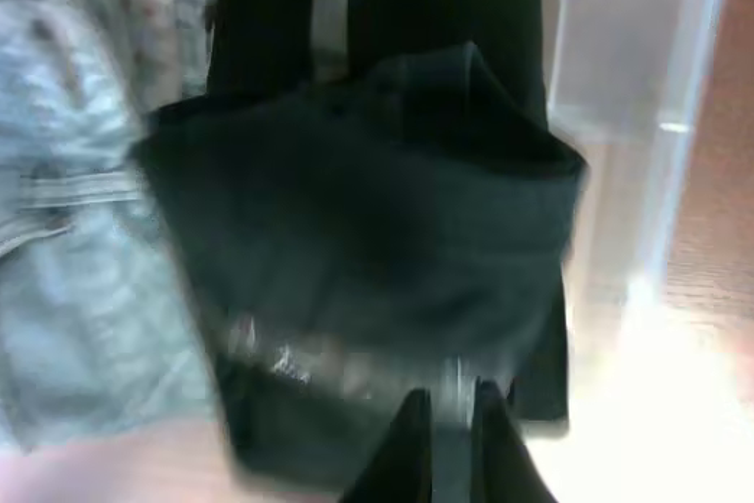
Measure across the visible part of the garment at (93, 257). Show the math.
Real size: about 17.7 cm
Edges: (93, 20), (93, 435)
Apparent size = 435 - 20 = 415 px
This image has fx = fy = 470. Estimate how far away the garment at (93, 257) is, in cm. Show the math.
Distance from the camera = focal length * real size / apparent size = 470 * 17.7 / 415 = 20.0 cm
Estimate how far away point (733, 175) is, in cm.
26.8
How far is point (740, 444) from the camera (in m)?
0.318
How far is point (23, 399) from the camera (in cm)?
20.2
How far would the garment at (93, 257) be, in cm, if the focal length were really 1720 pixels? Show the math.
Distance from the camera = focal length * real size / apparent size = 1720 * 17.7 / 415 = 73.4 cm
